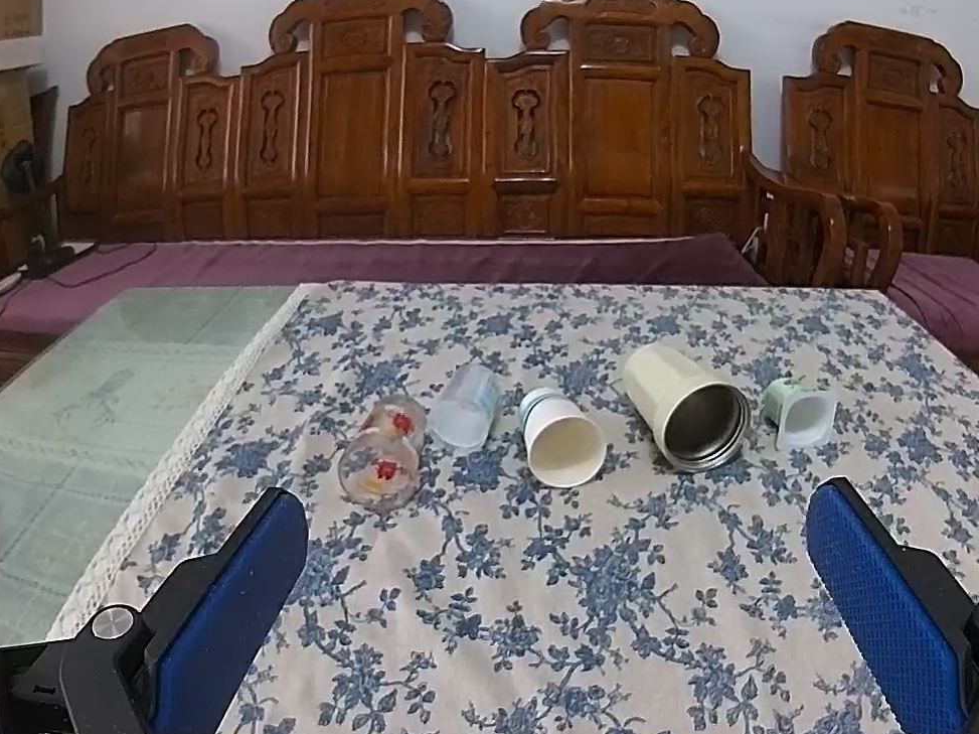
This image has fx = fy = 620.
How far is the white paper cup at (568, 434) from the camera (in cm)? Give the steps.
Physical span ≈ 6.7 cm
Edge pixels: (525, 443), (600, 429)
Span in pixels = sqrt((600 - 525)^2 + (443 - 429)^2) = 76 px
Distance = focal length * physical span / span in pixels = 620 * 6.7 / 76 = 54.7 cm
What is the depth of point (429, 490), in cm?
51.9
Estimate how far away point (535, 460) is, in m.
0.52
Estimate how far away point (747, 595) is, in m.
0.41
